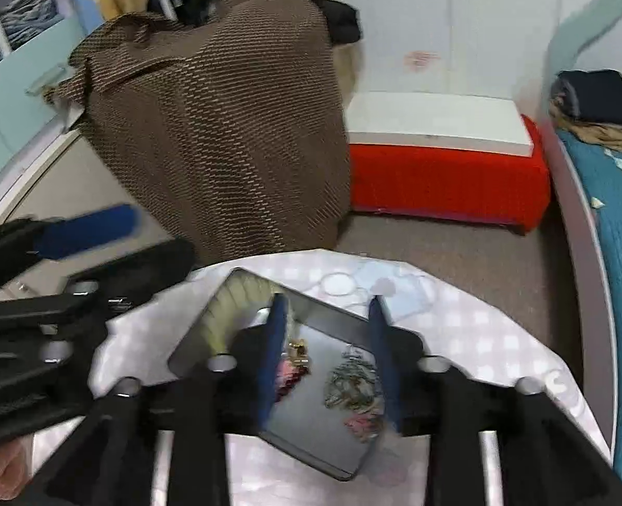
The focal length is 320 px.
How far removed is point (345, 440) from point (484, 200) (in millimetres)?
982

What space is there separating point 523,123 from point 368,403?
1.057m

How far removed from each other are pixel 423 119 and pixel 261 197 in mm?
661

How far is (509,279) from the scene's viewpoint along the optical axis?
94.6cm

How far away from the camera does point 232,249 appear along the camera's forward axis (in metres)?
0.723

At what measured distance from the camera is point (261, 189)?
0.600 m

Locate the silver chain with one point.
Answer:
(351,385)

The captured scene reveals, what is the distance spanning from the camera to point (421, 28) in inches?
33.84

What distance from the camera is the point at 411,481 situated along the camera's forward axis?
0.176 meters

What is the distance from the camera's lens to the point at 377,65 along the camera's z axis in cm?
103.3

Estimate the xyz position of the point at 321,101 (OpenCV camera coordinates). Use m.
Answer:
(0.025, -0.387, 0.764)

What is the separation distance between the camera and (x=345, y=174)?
978 mm

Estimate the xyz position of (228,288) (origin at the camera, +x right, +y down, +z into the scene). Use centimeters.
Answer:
(-6.1, 2.7, 23.1)

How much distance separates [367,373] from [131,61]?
0.717 m

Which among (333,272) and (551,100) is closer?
(333,272)

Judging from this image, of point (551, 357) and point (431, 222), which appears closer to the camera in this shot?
point (551, 357)

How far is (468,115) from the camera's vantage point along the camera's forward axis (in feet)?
3.002

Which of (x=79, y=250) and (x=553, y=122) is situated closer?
(x=79, y=250)
